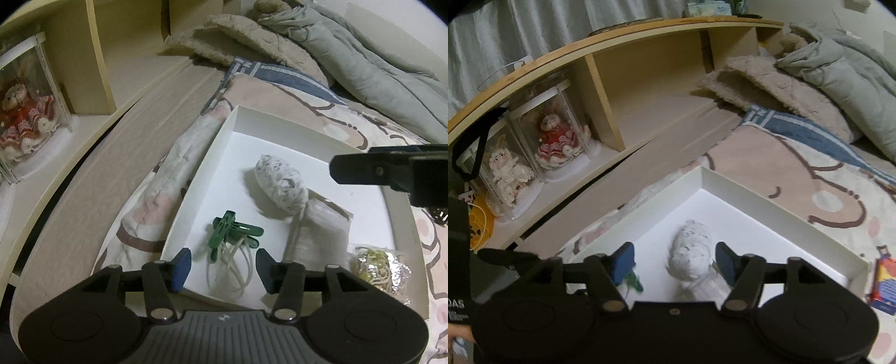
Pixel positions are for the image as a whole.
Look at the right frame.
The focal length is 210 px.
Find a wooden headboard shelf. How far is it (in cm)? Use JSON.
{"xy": [622, 92], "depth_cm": 65.9}
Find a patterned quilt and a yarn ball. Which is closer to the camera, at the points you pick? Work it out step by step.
Patterned quilt: pixel (784, 157), depth ≈ 39.6 cm
Yarn ball: pixel (692, 252), depth ≈ 23.9 cm
Depths: 23.9 < 39.6
Closer to the camera: yarn ball
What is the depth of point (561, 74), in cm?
38.1
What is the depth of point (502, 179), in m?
0.37
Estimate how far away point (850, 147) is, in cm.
37.6
